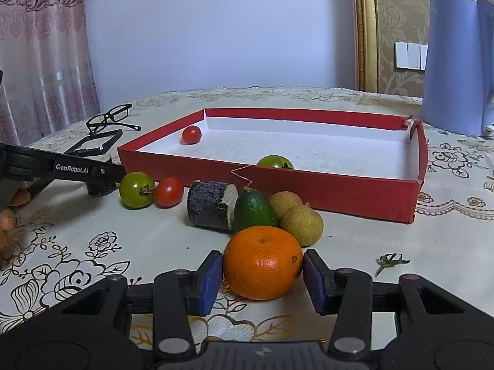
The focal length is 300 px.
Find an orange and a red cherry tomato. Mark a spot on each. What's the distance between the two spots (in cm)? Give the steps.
Orange: at (262, 256), depth ≈ 13.1 cm
Red cherry tomato: at (169, 193), depth ≈ 25.3 cm
Difference in the image plane ≈ 8.5 cm
Depth difference = 25.3 − 13.1 = 12.2 cm
Distance = √(difference in the image plane² + depth difference²) = √(8.5² + 12.2²) = 14.9 cm
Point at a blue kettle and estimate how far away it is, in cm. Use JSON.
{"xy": [464, 85], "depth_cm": 36.4}
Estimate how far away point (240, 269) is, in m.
0.131
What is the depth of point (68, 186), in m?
0.319
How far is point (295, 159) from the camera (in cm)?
33.3
